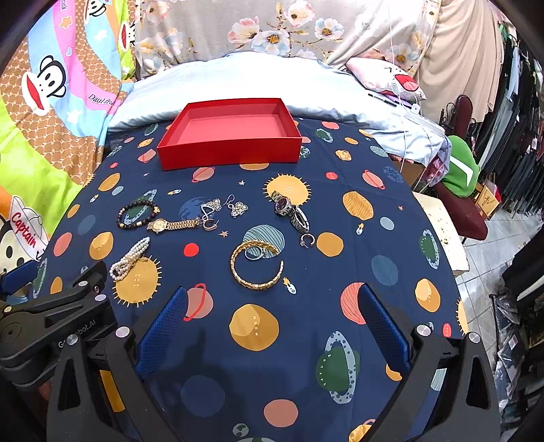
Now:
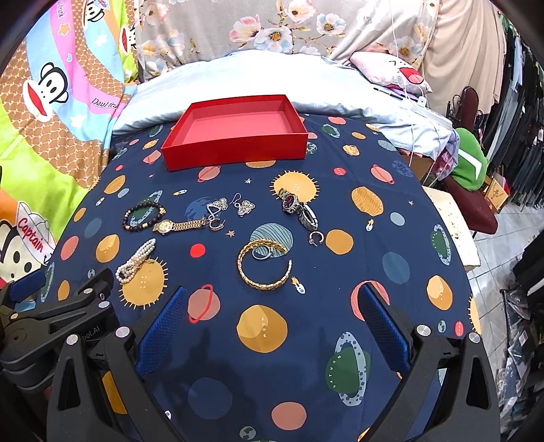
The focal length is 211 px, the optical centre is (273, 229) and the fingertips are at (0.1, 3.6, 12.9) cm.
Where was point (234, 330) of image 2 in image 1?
[227, 329]
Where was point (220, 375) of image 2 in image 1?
[213, 373]
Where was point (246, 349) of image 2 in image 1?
[238, 347]
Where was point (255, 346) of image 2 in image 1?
[248, 345]
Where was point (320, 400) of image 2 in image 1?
[311, 398]
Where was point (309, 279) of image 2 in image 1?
[300, 280]
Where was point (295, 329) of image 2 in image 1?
[286, 328]
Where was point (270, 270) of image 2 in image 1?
[262, 270]
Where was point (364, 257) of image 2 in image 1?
[354, 260]
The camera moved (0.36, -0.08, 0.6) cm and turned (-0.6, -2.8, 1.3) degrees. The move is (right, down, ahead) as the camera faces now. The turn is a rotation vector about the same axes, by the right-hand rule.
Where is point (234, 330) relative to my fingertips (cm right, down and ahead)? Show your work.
In image 1: (227, 329)
Lens distortion: too large to triangulate
Depth by eye: about 18.0 cm
Right of the camera: about -3.7 cm
Down from the camera: about 9.6 cm
From the fingertips = (right, down, depth) - fingertips = (-3.7, 9.6, 18.0) - (0.1, 3.6, 12.9) = (-3.8, 6.0, 5.1) cm
Would closing now pinch that exact spot? no
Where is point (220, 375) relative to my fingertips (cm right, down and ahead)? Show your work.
In image 1: (213, 373)
Lens distortion: too large to triangulate
Depth by eye: about 15.2 cm
Right of the camera: about -4.8 cm
Down from the camera: about 13.2 cm
From the fingertips = (right, down, depth) - fingertips = (-4.8, 13.2, 15.2) - (0.1, 3.6, 12.9) = (-4.9, 9.6, 2.3) cm
Would closing now pinch that exact spot? no
